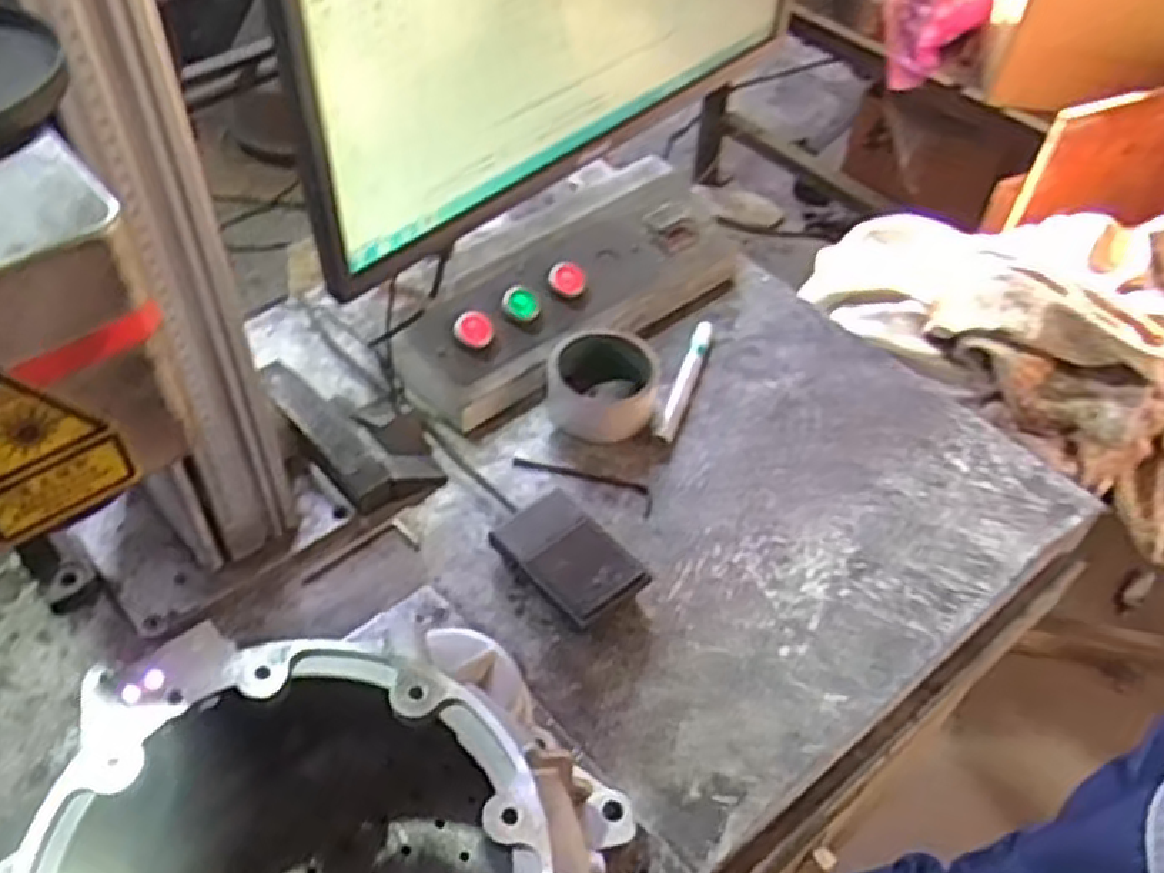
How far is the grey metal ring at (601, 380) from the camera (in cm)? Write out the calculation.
Edges: (602, 329), (602, 445)
Real size parallel to the image plane: about 9.3 cm
Size in pixels = 445 - 329 = 116 px
Focal length: about 1010 px
Distance = focal length * real size / size in pixels = 1010 * 9.3 / 116 = 81.0 cm
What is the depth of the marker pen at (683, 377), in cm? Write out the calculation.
Edges: (711, 322), (661, 442)
Real size parallel to the image plane: about 10.9 cm
Size in pixels = sqrt((711 - 661)^2 + (442 - 322)^2) = 130 px
Distance = focal length * real size / size in pixels = 1010 * 10.9 / 130 = 84.7 cm
